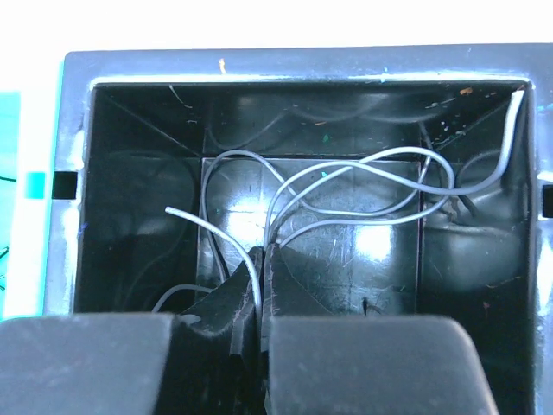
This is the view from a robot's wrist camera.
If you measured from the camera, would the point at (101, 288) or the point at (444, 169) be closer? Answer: The point at (101, 288)
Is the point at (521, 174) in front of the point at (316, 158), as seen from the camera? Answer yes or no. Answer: Yes
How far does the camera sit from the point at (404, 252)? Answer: 15.1 cm
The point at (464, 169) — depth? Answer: 11.5 cm
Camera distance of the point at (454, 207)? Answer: 12.1 cm
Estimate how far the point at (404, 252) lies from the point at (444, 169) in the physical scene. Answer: 4.1 cm
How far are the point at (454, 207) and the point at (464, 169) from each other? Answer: 1.4 cm
